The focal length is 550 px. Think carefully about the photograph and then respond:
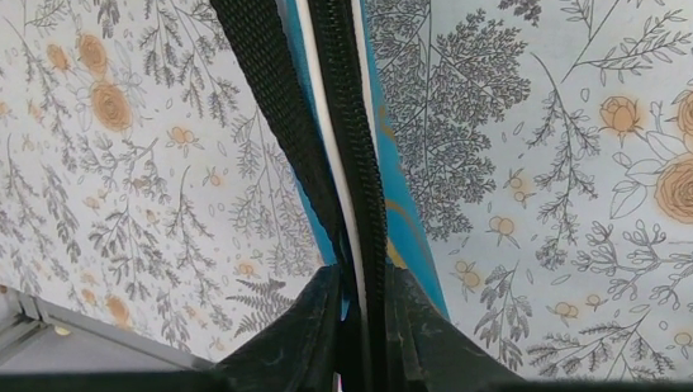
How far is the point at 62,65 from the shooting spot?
1.434 feet

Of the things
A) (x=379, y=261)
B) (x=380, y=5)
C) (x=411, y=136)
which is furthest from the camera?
(x=411, y=136)

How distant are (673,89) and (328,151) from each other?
0.708 ft

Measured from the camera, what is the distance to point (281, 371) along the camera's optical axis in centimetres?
7.9

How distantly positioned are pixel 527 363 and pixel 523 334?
0.082ft

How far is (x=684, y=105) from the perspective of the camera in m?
0.258

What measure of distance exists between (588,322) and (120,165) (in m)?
0.374

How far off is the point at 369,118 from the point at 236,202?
0.299 m

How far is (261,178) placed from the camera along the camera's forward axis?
1.303 ft

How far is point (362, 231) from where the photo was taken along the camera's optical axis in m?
0.119

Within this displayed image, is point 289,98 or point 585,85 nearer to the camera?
point 289,98

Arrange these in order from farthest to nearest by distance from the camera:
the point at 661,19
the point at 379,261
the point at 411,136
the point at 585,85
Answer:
the point at 411,136, the point at 585,85, the point at 661,19, the point at 379,261

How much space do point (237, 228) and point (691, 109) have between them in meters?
0.314

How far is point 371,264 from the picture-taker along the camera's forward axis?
11.8cm

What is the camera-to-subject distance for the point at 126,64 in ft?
1.337

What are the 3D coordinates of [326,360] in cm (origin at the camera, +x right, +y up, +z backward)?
(-0.3, -2.6, -8.5)

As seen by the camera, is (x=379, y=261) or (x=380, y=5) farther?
(x=380, y=5)

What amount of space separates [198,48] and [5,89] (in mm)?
221

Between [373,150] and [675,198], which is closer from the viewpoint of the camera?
[373,150]

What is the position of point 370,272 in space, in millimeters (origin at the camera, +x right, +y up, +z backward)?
(5, -17, -118)

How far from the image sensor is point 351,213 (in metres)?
0.120

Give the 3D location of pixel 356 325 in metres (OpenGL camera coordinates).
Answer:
(0.002, -0.027, -0.114)

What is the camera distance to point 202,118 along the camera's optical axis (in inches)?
15.65
